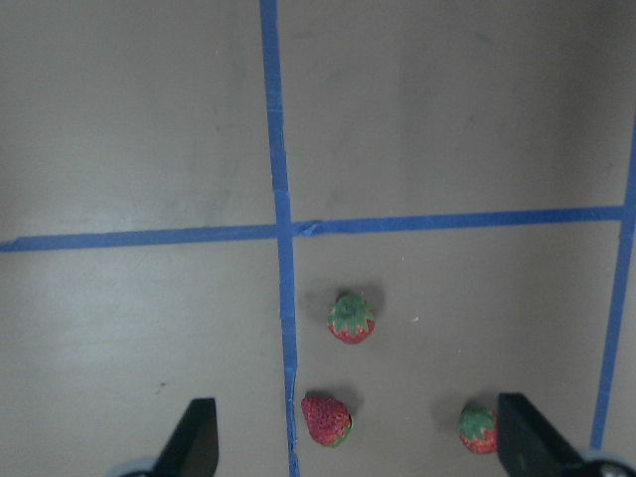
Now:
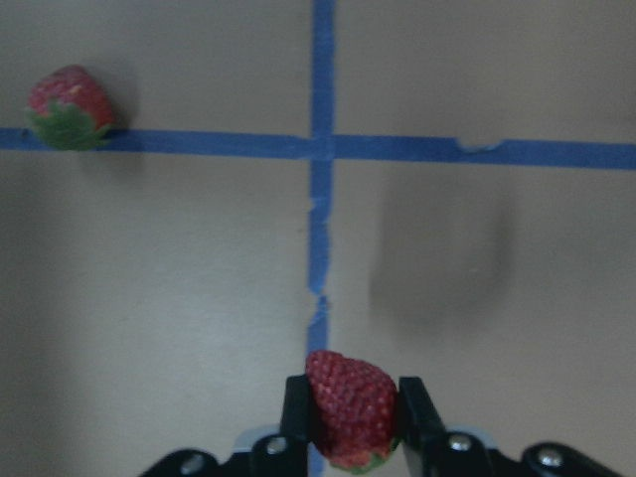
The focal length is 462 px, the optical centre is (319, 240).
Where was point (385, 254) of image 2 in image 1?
out of view
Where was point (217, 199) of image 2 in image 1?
out of view
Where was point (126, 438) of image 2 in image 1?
out of view
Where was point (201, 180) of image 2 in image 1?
out of view
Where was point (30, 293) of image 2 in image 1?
out of view
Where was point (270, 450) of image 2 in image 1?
on the gripper
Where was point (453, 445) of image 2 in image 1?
on the gripper
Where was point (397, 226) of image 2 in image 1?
out of view
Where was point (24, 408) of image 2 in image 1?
out of view
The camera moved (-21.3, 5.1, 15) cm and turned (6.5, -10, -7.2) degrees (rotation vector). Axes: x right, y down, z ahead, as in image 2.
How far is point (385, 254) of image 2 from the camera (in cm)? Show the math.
Match in image 1: out of view, so can't triangulate
Depth ≈ 19.0 cm
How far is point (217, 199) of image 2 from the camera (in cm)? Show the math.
Match in image 1: out of view, so can't triangulate
Depth ≈ 19.8 cm
